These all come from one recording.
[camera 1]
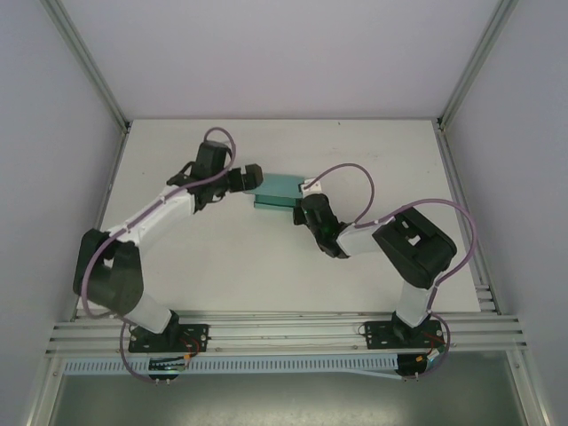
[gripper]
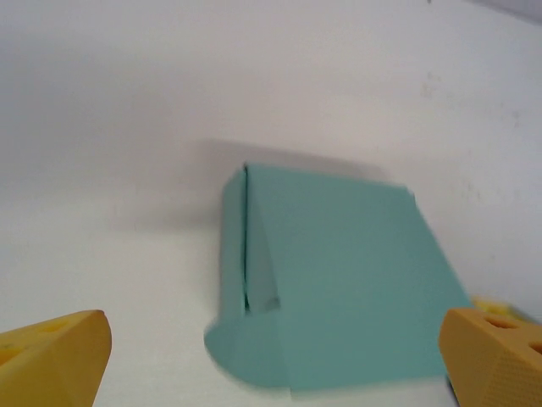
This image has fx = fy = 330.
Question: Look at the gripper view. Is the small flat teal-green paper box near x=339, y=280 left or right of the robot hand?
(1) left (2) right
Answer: 2

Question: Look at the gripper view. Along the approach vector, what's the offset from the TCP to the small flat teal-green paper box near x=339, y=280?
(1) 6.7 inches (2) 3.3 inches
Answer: 2

